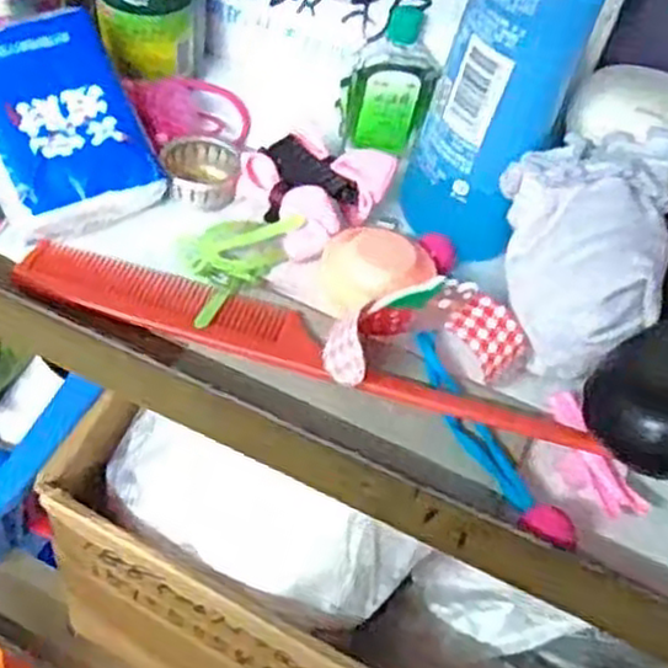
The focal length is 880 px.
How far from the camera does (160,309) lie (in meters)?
0.28

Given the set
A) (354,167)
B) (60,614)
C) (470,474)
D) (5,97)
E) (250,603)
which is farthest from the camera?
(60,614)

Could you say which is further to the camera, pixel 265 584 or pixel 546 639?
pixel 546 639

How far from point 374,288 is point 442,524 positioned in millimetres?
79

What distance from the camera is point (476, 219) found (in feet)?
1.01

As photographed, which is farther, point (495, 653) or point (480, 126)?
point (495, 653)

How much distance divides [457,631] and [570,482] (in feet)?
0.95

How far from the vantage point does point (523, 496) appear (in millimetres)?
252

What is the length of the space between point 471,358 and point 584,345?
4.0 centimetres

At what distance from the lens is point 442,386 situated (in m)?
0.28

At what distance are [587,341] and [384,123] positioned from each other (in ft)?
0.42

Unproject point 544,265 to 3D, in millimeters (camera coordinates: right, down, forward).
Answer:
(63, -21, 276)

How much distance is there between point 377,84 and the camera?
1.097 feet

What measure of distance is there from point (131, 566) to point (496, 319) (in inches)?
10.09

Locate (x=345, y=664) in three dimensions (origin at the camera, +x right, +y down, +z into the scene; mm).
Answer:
(4, 156, 430)

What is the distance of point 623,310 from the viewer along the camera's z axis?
0.865 ft

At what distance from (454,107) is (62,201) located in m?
0.13

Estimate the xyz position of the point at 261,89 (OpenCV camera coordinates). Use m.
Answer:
(-0.031, -0.105, 0.373)

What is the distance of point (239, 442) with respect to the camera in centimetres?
26.1

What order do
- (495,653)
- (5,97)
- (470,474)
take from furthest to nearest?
(495,653) → (5,97) → (470,474)

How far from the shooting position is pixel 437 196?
1.040 feet

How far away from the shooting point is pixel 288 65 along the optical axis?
1.202 feet

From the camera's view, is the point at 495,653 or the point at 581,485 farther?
the point at 495,653
